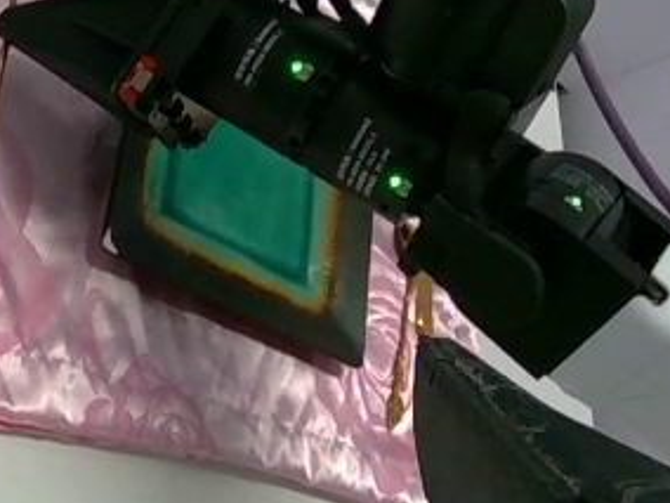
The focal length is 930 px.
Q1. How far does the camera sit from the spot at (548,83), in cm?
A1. 36.4 cm, roughly.

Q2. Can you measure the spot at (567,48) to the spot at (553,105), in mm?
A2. Around 683 mm.

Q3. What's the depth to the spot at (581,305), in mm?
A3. Approximately 357 mm.

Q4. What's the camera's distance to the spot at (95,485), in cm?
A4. Estimated at 43.2 cm.

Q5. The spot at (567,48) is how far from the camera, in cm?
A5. 35.4 cm.

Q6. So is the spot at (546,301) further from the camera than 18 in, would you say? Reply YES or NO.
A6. NO

